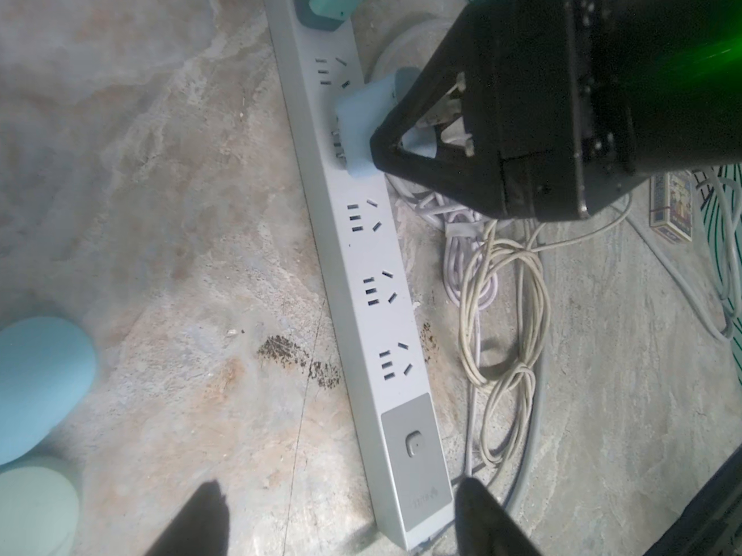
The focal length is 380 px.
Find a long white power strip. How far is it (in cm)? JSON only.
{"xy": [378, 338], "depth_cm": 22.7}
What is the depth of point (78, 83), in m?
0.20
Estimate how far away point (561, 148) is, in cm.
10.8
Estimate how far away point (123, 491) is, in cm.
18.6
